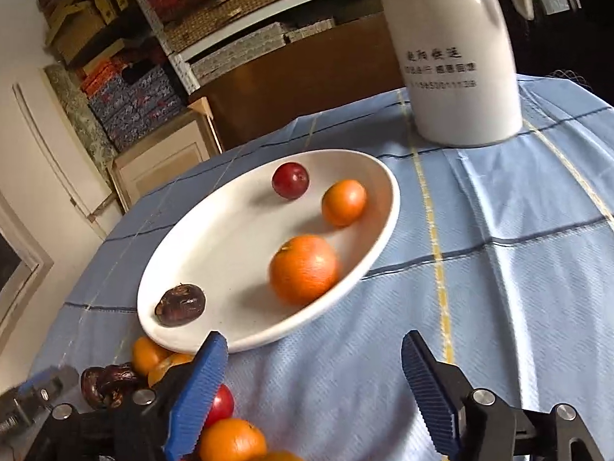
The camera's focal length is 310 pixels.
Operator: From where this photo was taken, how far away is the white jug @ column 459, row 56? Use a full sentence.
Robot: The distance between the lens and the white jug @ column 459, row 56 is 228 millimeters.
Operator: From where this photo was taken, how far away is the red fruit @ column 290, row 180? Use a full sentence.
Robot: The distance between the lens and the red fruit @ column 290, row 180 is 311 millimeters.
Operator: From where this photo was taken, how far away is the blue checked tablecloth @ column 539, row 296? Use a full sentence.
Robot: The distance between the lens and the blue checked tablecloth @ column 539, row 296 is 151 millimeters.
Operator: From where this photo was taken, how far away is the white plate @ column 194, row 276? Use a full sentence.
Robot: The distance between the lens and the white plate @ column 194, row 276 is 299 millimeters.
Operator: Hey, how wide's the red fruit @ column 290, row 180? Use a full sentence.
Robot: A grasp on the red fruit @ column 290, row 180 requires a jaw opening of about 40 millimeters.
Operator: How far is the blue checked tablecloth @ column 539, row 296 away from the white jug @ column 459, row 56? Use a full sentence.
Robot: The vector from the blue checked tablecloth @ column 539, row 296 to the white jug @ column 459, row 56 has a length of 231 millimeters.
